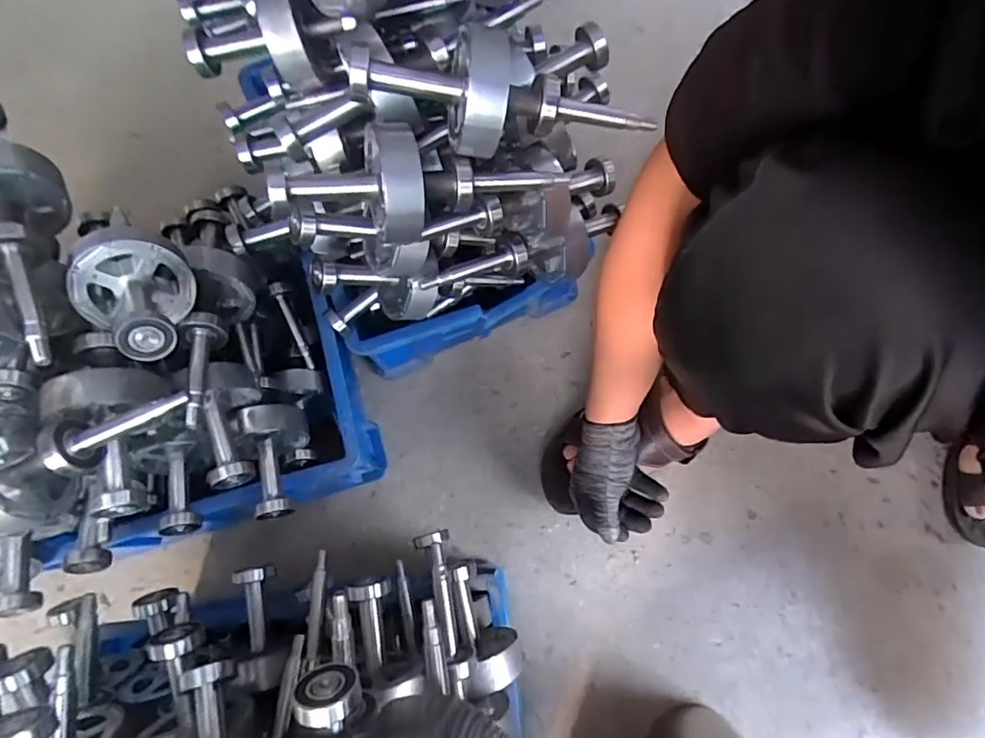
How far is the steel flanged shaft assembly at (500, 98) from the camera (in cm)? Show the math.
Opposite edges: (343, 60), (655, 129)
Real size ≈ 21.7 cm
Size in the image = √((655 − 343)² + (129 − 60)²) = 320 px
Focal length ≈ 560 px
Distance from the camera = focal length × real size / size in the image = 560 × 21.7 / 320 = 38.0 cm
